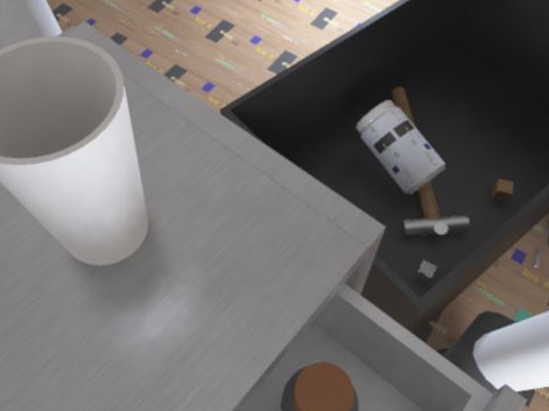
(1) Let me know the depth of the bottle at column 318, row 410.
Solution: About 11.3 inches from the camera.
(2) What's the depth of the cup at column 51, row 117 in this frame?
Solution: Around 10.5 inches.
(3) How far does pixel column 409, row 186 lie from the point of view of this shot?
Solution: Depth: 36.9 inches.
(4) Say whether pixel column 416, row 57 sits closer to the lens than pixel column 325, row 244 does.
Solution: Nope.
